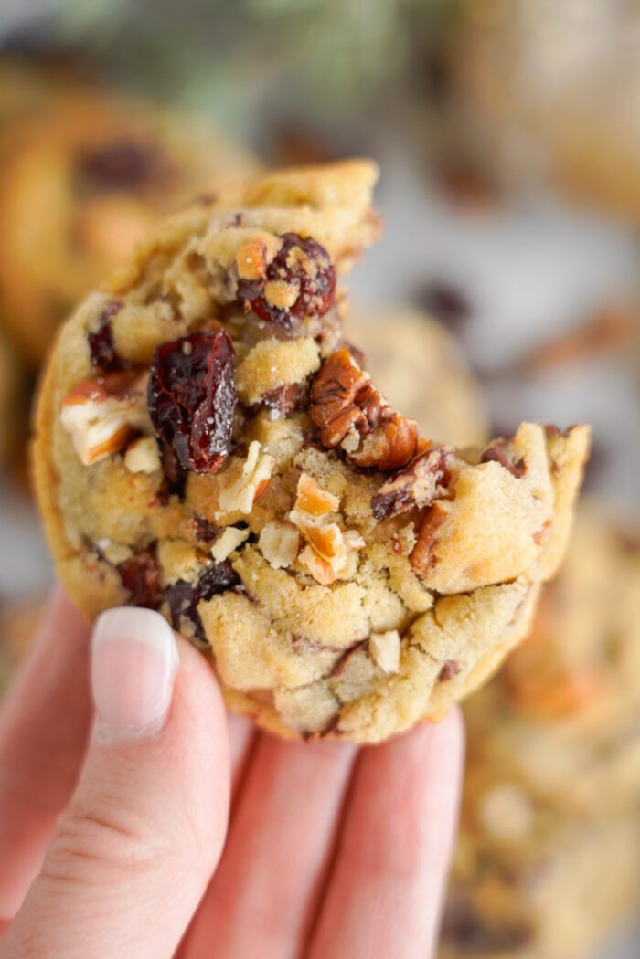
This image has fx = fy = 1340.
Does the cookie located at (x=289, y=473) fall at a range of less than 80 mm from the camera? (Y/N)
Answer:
N
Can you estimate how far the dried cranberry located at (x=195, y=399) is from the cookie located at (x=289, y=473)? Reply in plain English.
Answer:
Straight line: 14 mm.
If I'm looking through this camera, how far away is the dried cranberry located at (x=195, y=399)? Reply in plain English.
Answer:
About 152 mm from the camera.
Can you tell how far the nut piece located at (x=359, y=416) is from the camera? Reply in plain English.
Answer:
I'd estimate 154 mm.
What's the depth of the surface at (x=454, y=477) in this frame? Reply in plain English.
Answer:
It's roughly 155 mm from the lens.
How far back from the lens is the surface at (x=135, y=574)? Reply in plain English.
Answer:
163 mm.
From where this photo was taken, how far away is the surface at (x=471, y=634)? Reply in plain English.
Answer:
158 mm.
